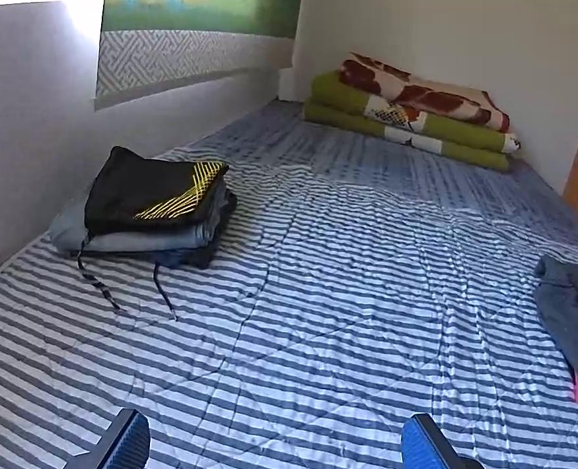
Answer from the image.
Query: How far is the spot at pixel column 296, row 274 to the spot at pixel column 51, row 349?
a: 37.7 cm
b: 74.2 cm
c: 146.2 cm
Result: a
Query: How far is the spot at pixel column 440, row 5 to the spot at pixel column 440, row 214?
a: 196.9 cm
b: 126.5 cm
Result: b
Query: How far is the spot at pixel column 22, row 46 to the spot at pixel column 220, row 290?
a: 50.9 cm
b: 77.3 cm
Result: a
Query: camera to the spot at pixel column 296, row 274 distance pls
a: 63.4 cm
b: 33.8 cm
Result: a
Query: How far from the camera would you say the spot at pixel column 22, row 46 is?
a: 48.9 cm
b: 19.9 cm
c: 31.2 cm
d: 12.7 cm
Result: a
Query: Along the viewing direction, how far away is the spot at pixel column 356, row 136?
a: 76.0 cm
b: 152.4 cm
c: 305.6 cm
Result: b
